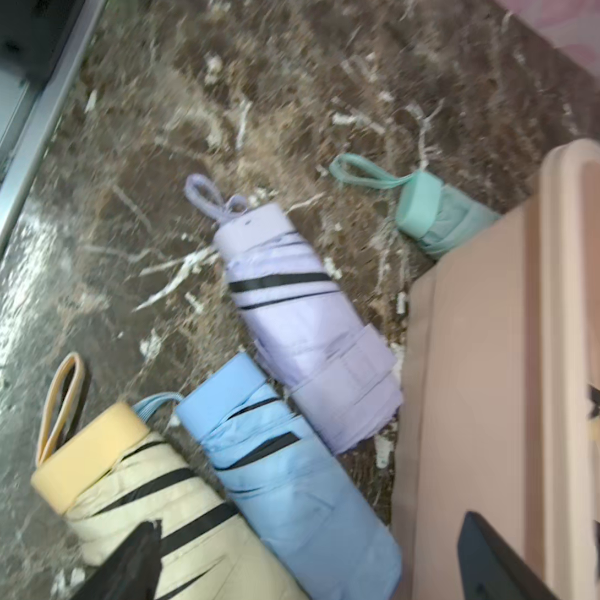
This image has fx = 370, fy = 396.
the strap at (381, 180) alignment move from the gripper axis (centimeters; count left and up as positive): [-7.0, 5.5]
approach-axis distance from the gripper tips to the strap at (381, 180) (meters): 0.277
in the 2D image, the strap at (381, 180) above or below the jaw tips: above
